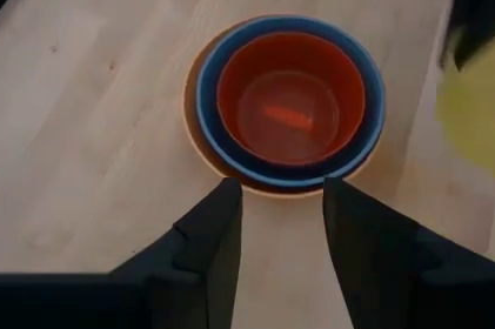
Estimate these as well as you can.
From this photo, how wide is the blue bowl at [372, 107]? (Unit: mm) No need to be exact. Leave out the unit.
161
Which one is deeper in the image, the blue bowl at [372, 107] or the red-orange bowl at [291, 101]?
red-orange bowl
How far is the blue bowl at [372, 107] from the red-orange bowl at [291, 101]? (Unit: mm) No need to be exact. Leave out the unit.
87
